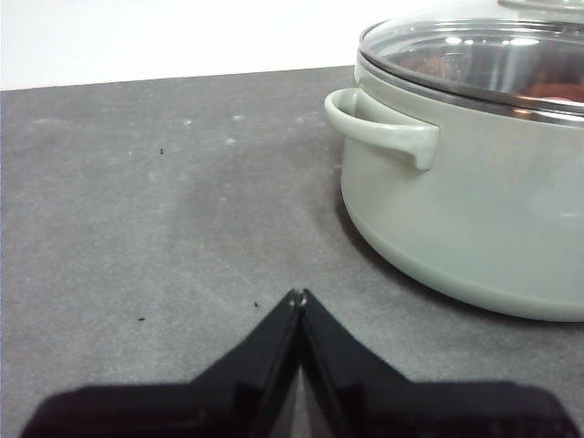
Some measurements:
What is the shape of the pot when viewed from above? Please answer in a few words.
Round or oval
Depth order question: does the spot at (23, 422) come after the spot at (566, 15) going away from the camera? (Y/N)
N.
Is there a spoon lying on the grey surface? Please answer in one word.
No
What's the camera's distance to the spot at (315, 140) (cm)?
Around 48.2 centimetres.
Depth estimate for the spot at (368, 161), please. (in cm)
Around 25.7 centimetres.
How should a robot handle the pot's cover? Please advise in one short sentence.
Lift it gently by the knob on top, as it appears to be made of glass.
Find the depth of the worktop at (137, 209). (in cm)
Around 36.6 centimetres.
